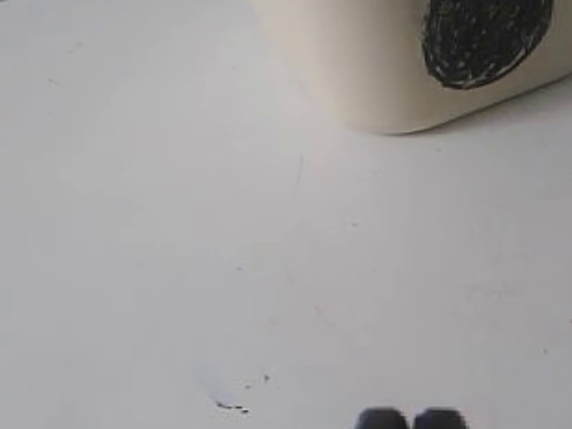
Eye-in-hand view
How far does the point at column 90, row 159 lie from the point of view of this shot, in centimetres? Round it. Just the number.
52
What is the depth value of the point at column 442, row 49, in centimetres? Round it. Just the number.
43
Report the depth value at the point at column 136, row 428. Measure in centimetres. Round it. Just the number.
35
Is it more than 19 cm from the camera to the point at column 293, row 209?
Yep.
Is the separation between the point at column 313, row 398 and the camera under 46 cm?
Yep.
